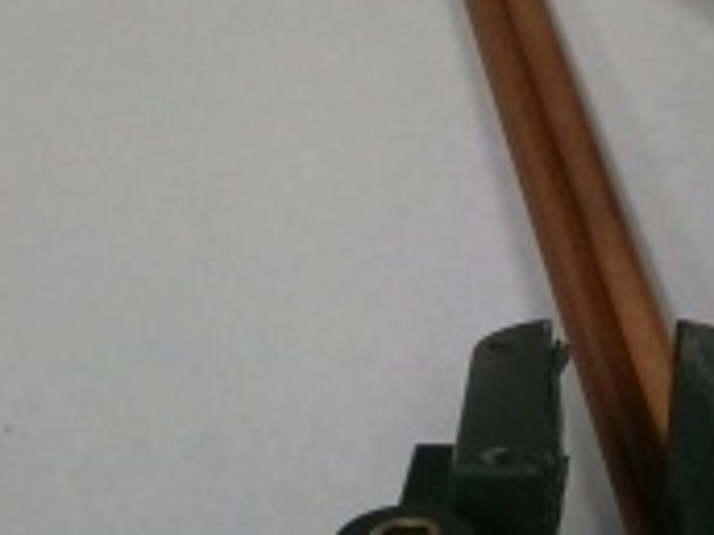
### What's the length of the vector from the point at [346, 10] to the chopsticks located at [558, 143]? In centimetres, please. Format: JSON
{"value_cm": 4.8}

### What's the length of the vector from the point at [687, 354] to the point at [222, 234]? In centimetres, please. Format: JSON
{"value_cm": 8.5}

### What's the length of the vector from the point at [163, 487] to the point at [496, 76]? In centimetres, please. Format: JSON
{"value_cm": 8.2}

### What's the length of the vector from the point at [147, 201] to the point at [562, 263]? In centimetres, please. Format: JSON
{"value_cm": 7.2}

### does the camera sit more than 8.5 centimeters from the chopsticks located at [558, 143]
Format: JSON
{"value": true}

